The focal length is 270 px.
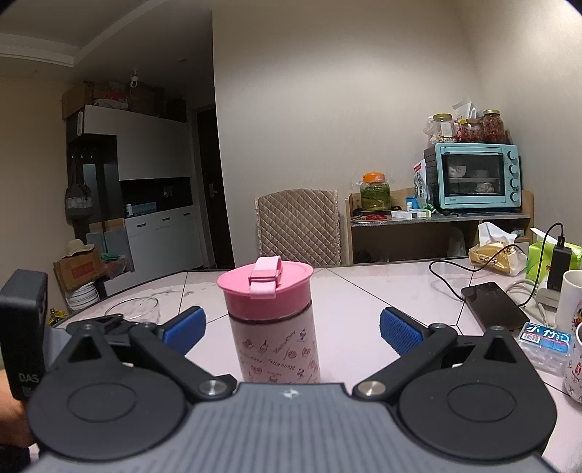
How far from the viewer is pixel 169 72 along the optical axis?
82.11 inches

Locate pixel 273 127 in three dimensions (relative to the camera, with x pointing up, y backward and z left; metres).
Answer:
(0.661, -1.418, 0.106)

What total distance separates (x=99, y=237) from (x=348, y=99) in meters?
2.444

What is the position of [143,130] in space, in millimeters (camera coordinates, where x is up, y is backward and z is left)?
(1163, -2261, 1511)

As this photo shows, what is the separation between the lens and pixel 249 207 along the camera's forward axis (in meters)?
1.563

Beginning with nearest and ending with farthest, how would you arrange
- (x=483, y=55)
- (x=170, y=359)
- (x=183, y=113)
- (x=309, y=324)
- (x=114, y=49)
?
(x=170, y=359), (x=309, y=324), (x=483, y=55), (x=114, y=49), (x=183, y=113)

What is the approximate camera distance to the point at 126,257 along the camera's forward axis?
214.6cm

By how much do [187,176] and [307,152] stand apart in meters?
2.161

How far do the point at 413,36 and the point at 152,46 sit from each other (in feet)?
6.440

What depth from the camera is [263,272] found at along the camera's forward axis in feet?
0.725

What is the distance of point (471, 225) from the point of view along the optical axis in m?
0.974

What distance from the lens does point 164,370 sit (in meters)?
0.063

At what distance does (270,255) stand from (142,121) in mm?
2098

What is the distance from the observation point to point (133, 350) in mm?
80

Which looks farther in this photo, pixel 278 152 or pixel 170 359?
pixel 278 152

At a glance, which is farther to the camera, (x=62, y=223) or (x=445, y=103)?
(x=62, y=223)

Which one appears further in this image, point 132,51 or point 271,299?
point 132,51

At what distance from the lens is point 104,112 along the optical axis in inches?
68.80

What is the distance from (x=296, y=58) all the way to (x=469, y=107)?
977 mm

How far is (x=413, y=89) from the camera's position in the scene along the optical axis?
1174mm

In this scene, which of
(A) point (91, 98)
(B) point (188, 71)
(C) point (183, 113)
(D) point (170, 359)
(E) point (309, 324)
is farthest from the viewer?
(C) point (183, 113)

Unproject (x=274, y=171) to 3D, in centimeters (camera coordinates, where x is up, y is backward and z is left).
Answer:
(41.0, -147.6, 10.2)

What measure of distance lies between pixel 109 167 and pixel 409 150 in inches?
96.37
